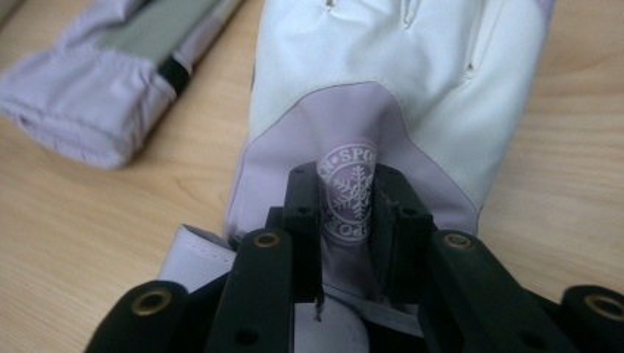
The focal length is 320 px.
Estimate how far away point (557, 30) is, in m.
0.172
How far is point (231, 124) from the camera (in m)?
0.195
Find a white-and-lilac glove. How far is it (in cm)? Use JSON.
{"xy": [90, 91], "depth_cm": 18.2}
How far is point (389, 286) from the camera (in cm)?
7.9
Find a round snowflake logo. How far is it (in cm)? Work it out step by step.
Location: (348, 165)
Opposite edges: (346, 146), (346, 240)
Apparent span = 240 - 146 = 94 px
Actual span ≈ 2.7 cm
Distance = focal length · actual span / apparent span = 320 · 2.7 / 94 = 9.2 cm
